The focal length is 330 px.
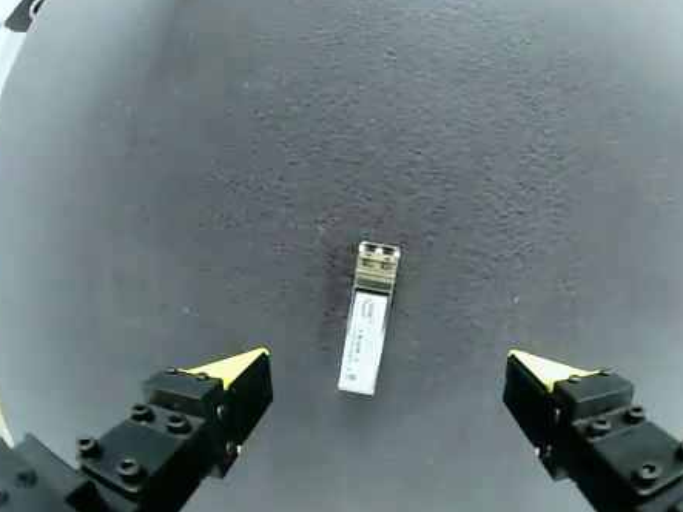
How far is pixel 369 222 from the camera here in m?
0.117

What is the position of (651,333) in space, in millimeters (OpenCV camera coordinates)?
(150, 43, 102)

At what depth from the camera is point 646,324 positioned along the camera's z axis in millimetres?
102

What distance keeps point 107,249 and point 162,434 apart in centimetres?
11.3

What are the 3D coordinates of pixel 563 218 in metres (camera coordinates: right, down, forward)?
(0.088, -0.014, 0.107)

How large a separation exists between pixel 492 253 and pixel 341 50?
10.3 centimetres

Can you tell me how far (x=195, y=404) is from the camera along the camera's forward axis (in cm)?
6.8

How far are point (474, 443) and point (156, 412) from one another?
120mm

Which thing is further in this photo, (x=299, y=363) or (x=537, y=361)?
(x=299, y=363)

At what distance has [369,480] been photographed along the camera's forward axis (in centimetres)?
12.0

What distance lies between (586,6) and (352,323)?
0.203 meters

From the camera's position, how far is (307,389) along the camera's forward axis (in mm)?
121

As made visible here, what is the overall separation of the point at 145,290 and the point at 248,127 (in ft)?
0.281

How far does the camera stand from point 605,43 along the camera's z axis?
3.87 inches

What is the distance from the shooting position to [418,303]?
0.379ft

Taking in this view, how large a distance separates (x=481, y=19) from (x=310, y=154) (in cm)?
10.0

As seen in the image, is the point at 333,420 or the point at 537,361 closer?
the point at 537,361

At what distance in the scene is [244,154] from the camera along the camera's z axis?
122 mm

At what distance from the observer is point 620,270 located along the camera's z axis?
104mm

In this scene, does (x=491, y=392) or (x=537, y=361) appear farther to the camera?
(x=491, y=392)

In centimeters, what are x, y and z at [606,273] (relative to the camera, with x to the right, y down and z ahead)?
(11.2, 1.0, 10.5)
